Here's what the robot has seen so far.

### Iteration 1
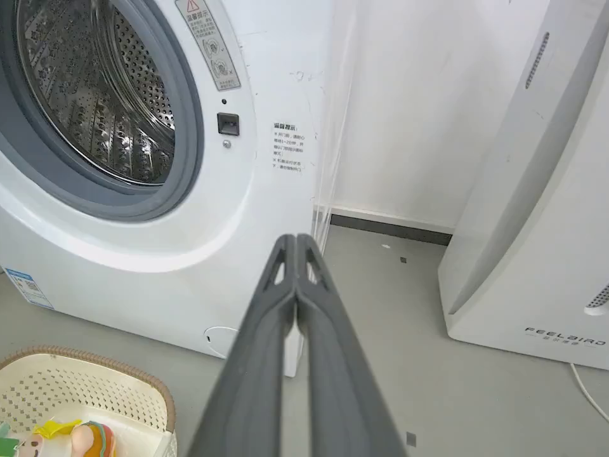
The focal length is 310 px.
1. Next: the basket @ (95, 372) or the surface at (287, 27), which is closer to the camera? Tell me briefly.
Looks like the surface at (287, 27).

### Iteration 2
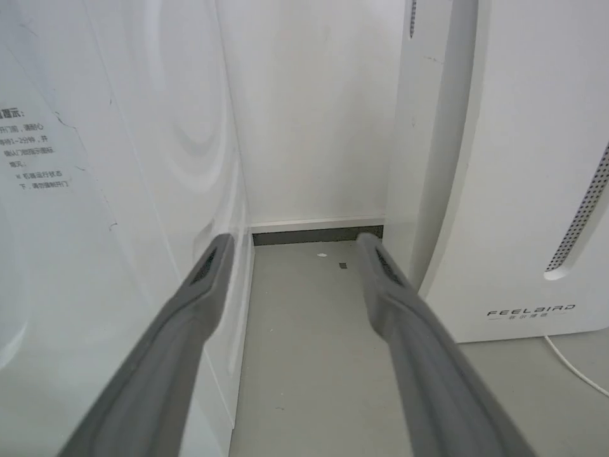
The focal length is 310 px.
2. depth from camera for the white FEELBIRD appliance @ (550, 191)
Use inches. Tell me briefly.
Somewhere near 14.9 inches.
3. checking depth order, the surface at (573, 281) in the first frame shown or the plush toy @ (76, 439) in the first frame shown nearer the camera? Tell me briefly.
The plush toy @ (76, 439) in the first frame shown is closer to the camera.
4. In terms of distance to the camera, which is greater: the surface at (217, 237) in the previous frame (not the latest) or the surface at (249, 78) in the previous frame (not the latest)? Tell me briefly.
That would be the surface at (217, 237) in the previous frame (not the latest).
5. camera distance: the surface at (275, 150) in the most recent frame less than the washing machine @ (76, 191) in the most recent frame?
Nope
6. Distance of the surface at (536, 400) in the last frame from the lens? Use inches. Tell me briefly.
I'd estimate 19.8 inches.
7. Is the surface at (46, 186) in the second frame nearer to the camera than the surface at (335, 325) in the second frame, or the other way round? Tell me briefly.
The surface at (46, 186) in the second frame sits closer.
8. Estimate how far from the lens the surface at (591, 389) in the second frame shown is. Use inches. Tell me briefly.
20.0 inches.
